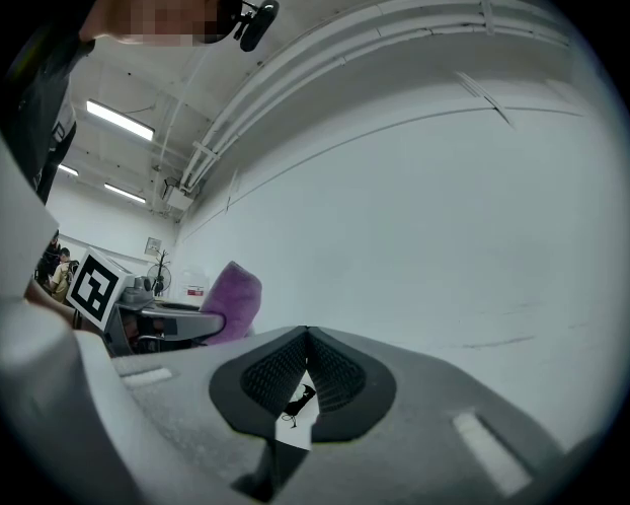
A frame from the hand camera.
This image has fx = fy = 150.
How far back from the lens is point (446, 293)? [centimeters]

Around 42.3 cm.

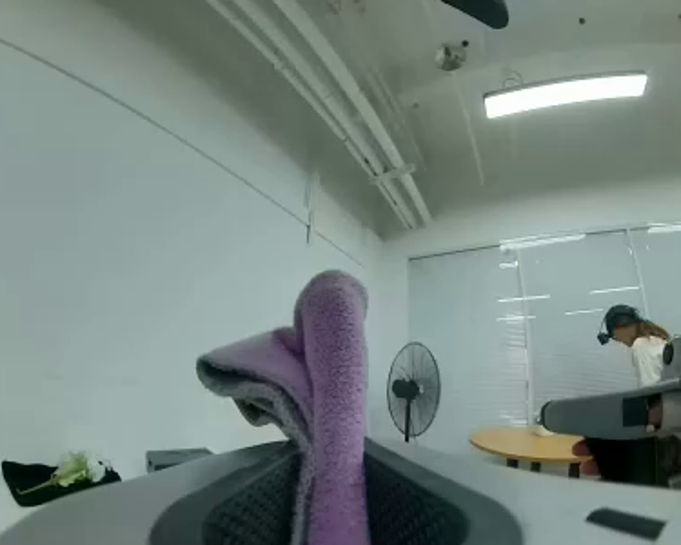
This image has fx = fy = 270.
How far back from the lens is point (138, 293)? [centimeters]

Around 86.6 cm.

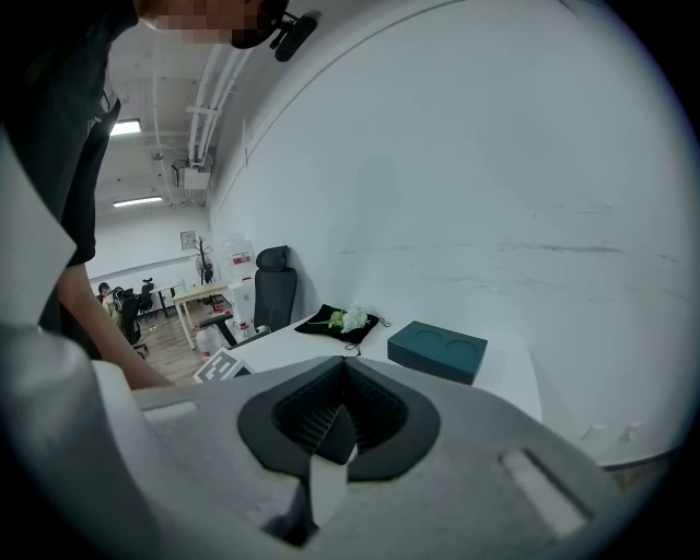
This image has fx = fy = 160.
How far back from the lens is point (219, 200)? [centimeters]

Around 236.8 cm.

